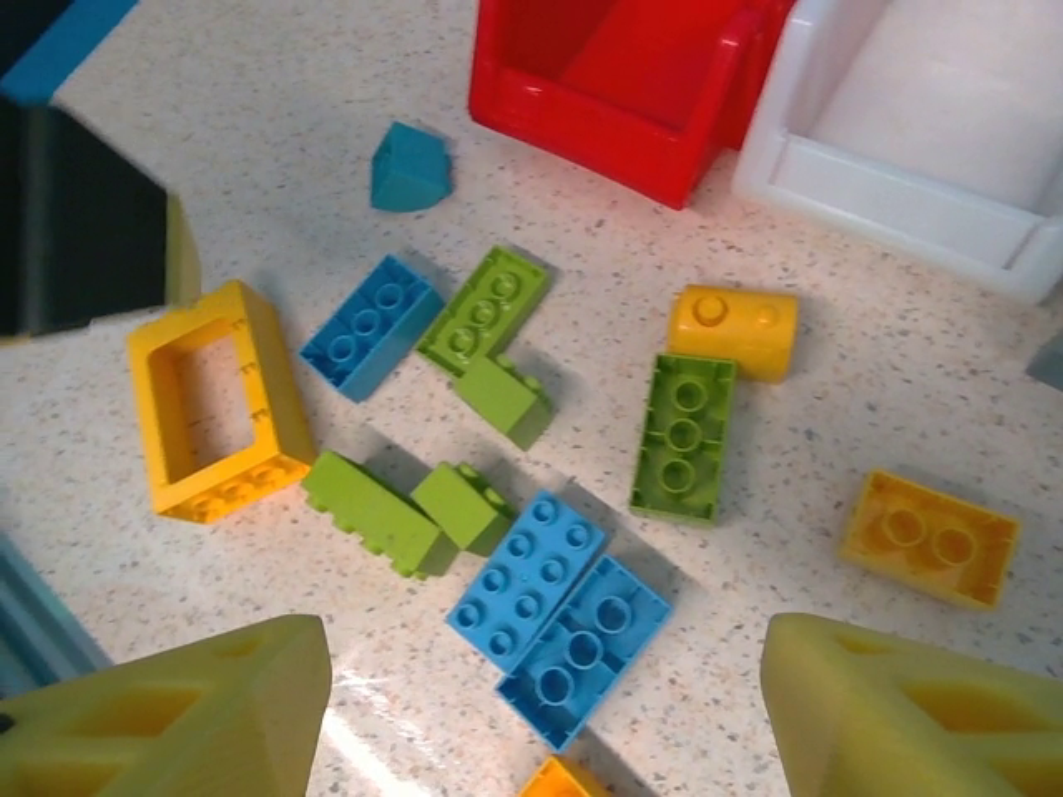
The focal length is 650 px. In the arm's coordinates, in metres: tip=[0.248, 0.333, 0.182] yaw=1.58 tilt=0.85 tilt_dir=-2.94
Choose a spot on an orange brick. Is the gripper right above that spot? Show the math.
Orange brick: pixel (925, 537)
Spot straight below the gripper: (634, 652)
Offset right in the image ≈ 0.102 m
Offset up in the image ≈ 0.035 m
Image right, in the arm's axes = (cos(yaw), sin(yaw)) = (cos(1.58), sin(1.58)) = (-0.009, 1.000)
Image up, in the arm's axes = (-sin(yaw), cos(yaw)) = (-1.000, -0.009)
Move = offset right · image right + offset up · image up = 0.102 · (-0.009, 1.000) + 0.035 · (-1.000, -0.009) = (-0.036, 0.102) m
Target = tip + move = (0.248, 0.333) + (-0.036, 0.102) = (0.212, 0.435) m
Distance to move = √((-0.036)² + 0.102²) = 0.108 m
Lined up (within 0.02 m)? 0.108 ≥ 0.02, so no
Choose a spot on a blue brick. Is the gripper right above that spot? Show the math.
Blue brick: pixel (371, 324)
Spot straight below the gripper: (634, 652)
Offset right in the image ≈ -0.113 m
Offset up in the image ≈ 0.145 m
Image right, in the arm's axes = (cos(yaw), sin(yaw)) = (cos(1.58), sin(1.58)) = (-0.009, 1.000)
Image up, in the arm's axes = (-sin(yaw), cos(yaw)) = (-1.000, -0.009)
Move = offset right · image right + offset up · image up = -0.113 · (-0.009, 1.000) + 0.145 · (-1.000, -0.009) = (-0.144, -0.114) m
Target = tip + move = (0.248, 0.333) + (-0.144, -0.114) = (0.104, 0.219) m
Distance to move = √((-0.144)² + (-0.114)²) = 0.184 m
Lined up (within 0.02 m)? 0.184 ≥ 0.02, so no
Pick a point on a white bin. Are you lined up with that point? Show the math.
White bin: pixel (897, 183)
Spot straight below the gripper: (634, 652)
Offset right in the image ≈ 0.110 m
Offset up in the image ≈ 0.159 m
Image right, in the arm's axes = (cos(yaw), sin(yaw)) = (cos(1.58), sin(1.58)) = (-0.009, 1.000)
Image up, in the arm's axes = (-sin(yaw), cos(yaw)) = (-1.000, -0.009)
Move = offset right · image right + offset up · image up = 0.110 · (-0.009, 1.000) + 0.159 · (-1.000, -0.009) = (-0.160, 0.109) m
Target = tip + move = (0.248, 0.333) + (-0.160, 0.109) = (0.088, 0.442) m
Distance to move = √((-0.160)² + 0.109²) = 0.194 m
Lined up (within 0.02 m)? 0.194 ≥ 0.02, so no
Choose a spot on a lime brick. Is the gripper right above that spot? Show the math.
Lime brick: pixel (485, 308)
Spot straight below the gripper: (634, 652)
Offset right in the image ≈ -0.059 m
Offset up in the image ≈ 0.150 m
Image right, in the arm's axes = (cos(yaw), sin(yaw)) = (cos(1.58), sin(1.58)) = (-0.009, 1.000)
Image up, in the arm's axes = (-sin(yaw), cos(yaw)) = (-1.000, -0.009)
Move = offset right · image right + offset up · image up = -0.059 · (-0.009, 1.000) + 0.150 · (-1.000, -0.009) = (-0.149, -0.060) m
Target = tip + move = (0.248, 0.333) + (-0.149, -0.060) = (0.099, 0.273) m
Distance to move = √((-0.149)² + (-0.060)²) = 0.161 m
Lined up (within 0.02 m)? 0.161 ≥ 0.02, so no
